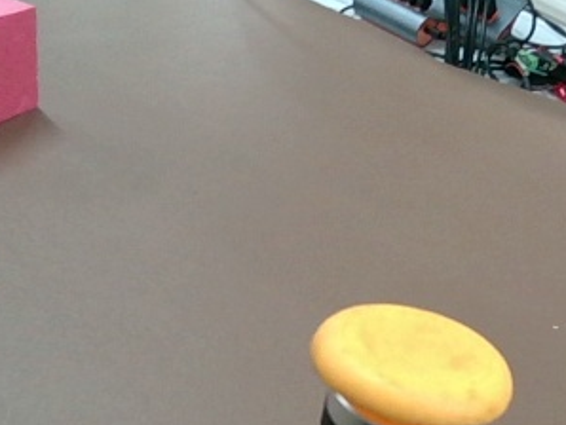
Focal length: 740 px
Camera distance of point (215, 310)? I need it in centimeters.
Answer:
32.4
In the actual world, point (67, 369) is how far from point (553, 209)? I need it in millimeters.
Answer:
312
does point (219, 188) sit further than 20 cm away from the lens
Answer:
yes
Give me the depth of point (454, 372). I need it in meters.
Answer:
0.122
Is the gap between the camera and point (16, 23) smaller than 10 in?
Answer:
no
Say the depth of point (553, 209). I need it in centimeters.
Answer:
45.6
